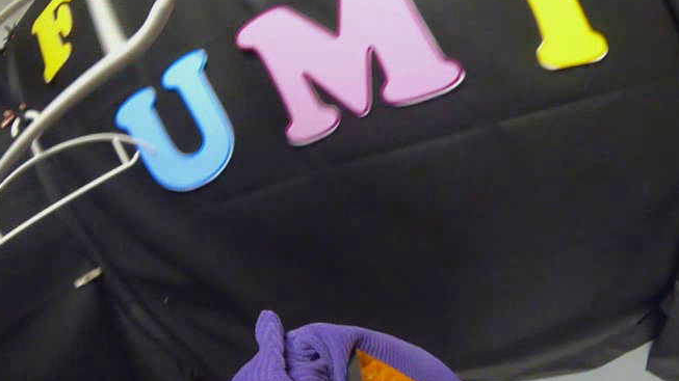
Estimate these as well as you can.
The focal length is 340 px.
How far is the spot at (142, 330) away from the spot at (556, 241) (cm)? around 125.0 centimeters
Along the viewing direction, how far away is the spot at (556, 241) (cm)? around 55.6 centimeters
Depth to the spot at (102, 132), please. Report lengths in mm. around 699 millimeters
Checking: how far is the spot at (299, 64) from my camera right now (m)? around 0.528 meters
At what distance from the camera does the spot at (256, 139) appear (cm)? around 61.5 centimeters
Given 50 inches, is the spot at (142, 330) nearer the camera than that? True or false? true
